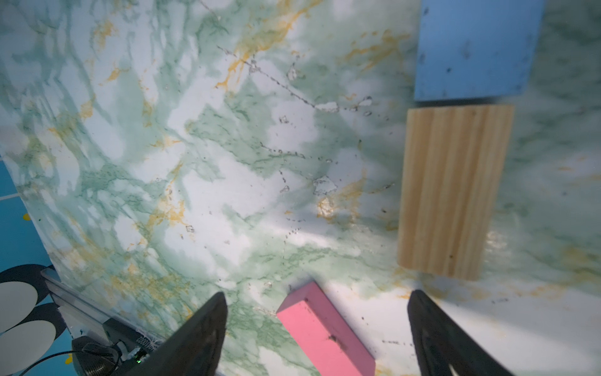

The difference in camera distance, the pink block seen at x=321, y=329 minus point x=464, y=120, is 2.0 in.
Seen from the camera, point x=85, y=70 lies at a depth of 6.3 in.
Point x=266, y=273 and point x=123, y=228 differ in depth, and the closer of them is point x=266, y=273.
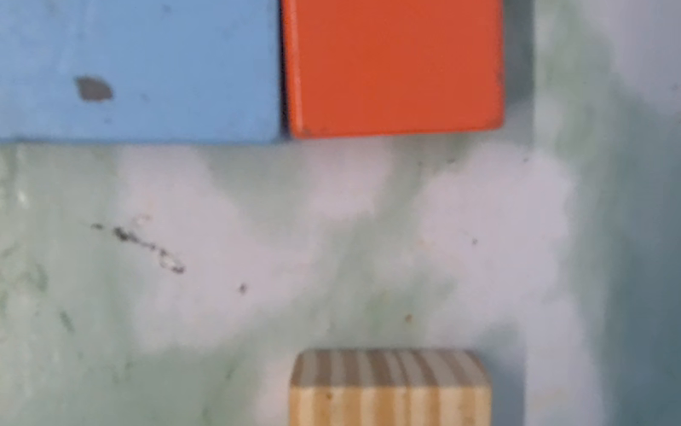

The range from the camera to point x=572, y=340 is 3.8 in.
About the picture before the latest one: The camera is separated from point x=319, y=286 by 5.1 in.
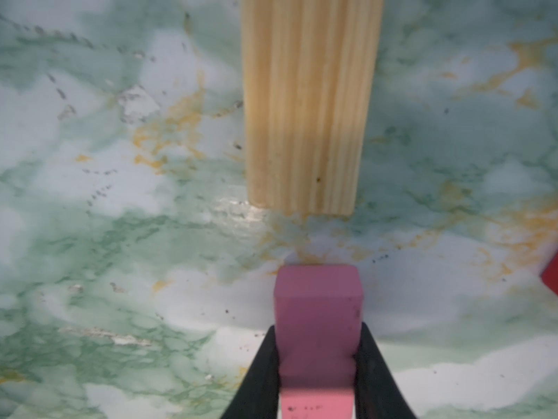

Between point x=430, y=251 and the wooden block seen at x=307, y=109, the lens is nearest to the wooden block seen at x=307, y=109.
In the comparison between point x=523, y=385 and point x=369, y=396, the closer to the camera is point x=369, y=396.
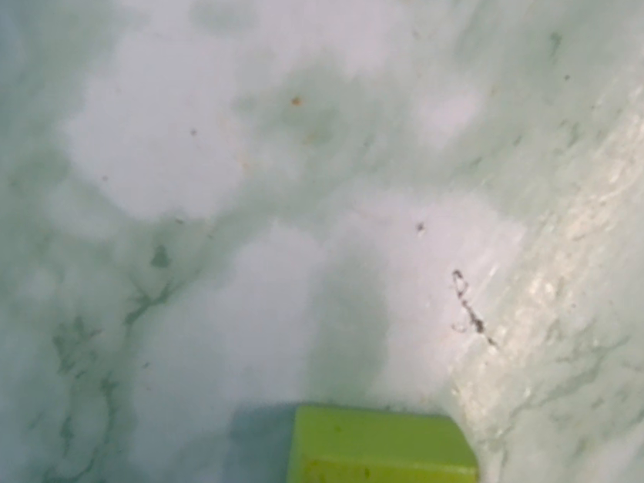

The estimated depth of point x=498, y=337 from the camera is 3.5 in.
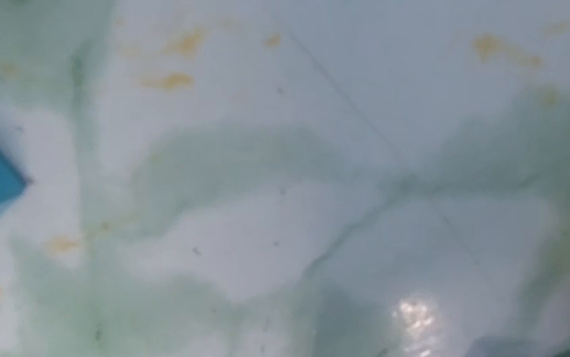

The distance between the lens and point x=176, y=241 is 3.6 in.
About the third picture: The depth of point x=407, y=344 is 3.7 in.
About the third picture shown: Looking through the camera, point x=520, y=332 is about 3.2 in away.
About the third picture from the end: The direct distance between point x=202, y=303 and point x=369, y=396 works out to 2.8 in.
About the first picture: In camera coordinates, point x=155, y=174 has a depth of 6.4 in.
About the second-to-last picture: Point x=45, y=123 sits 3.1 in from the camera.
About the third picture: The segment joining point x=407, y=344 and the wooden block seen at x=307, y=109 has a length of 3.8 in.
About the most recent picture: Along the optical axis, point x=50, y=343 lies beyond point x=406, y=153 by 1.7 in.
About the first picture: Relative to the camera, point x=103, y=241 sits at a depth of 9.3 in.
